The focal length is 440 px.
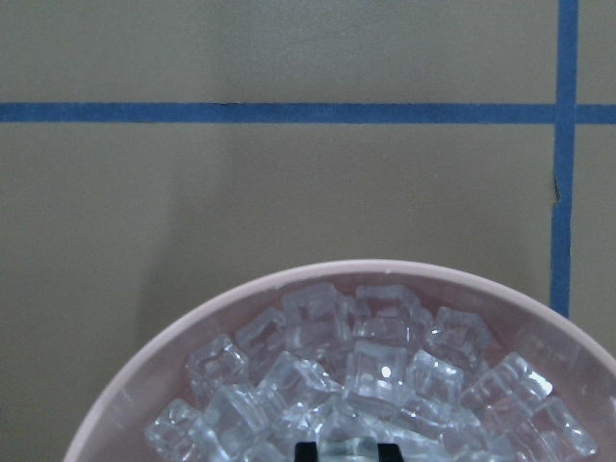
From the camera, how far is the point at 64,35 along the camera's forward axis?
0.733 feet

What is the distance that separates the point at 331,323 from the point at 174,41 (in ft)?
0.52

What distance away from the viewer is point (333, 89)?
223 mm

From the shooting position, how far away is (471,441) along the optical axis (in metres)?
0.17

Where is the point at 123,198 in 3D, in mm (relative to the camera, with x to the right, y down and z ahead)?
(-94, -16, 226)

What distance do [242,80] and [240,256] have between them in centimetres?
8.9

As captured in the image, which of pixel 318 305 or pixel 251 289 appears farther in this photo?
pixel 318 305

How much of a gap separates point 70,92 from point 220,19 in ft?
0.28

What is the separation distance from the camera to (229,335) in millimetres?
182

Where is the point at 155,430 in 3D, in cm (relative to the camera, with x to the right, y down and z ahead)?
(-6.1, 8.0, 17.7)

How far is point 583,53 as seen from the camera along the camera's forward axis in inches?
8.69

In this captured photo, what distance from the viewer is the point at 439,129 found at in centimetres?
22.3

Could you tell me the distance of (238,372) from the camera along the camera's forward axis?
178mm

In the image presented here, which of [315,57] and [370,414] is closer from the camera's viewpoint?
[370,414]

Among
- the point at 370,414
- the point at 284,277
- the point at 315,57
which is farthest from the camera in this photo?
the point at 315,57

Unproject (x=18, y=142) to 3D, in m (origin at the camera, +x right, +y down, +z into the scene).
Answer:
(-0.148, -0.044, 0.225)

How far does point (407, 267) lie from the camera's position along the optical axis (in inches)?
5.05

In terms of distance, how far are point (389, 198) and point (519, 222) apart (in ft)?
0.22

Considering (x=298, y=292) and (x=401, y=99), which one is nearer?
(x=298, y=292)

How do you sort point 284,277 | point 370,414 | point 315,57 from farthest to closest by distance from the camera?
point 315,57 > point 370,414 > point 284,277

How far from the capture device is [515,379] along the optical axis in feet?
0.57

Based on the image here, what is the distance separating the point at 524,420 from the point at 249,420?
0.11m

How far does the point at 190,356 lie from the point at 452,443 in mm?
108
